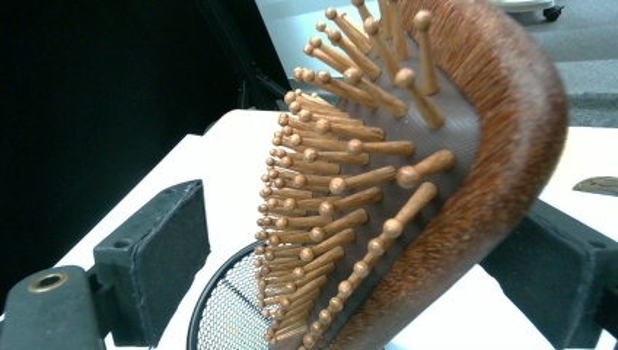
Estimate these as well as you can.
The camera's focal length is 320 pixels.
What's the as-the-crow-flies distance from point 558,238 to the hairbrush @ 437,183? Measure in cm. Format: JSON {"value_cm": 3.5}
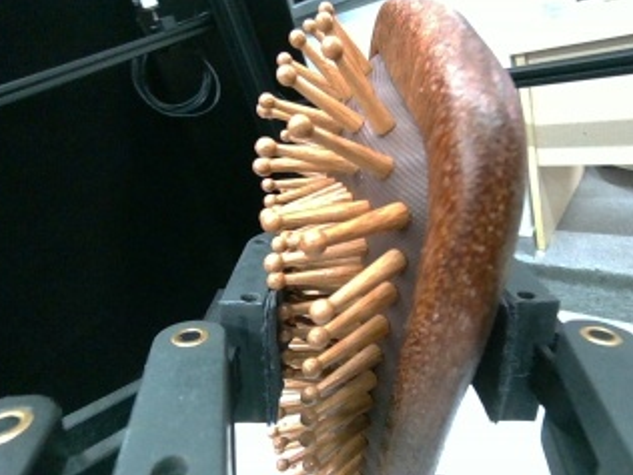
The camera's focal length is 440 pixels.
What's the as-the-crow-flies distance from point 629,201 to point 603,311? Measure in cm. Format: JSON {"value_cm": 58.4}
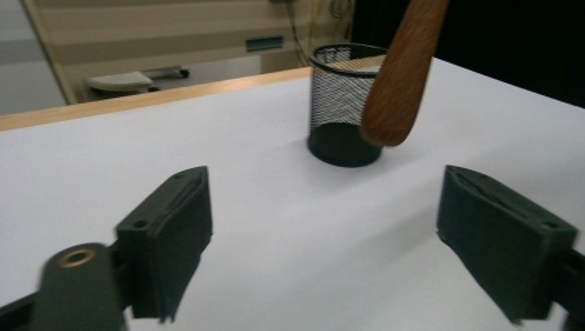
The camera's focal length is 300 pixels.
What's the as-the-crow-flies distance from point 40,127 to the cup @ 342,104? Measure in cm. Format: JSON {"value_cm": 33.1}
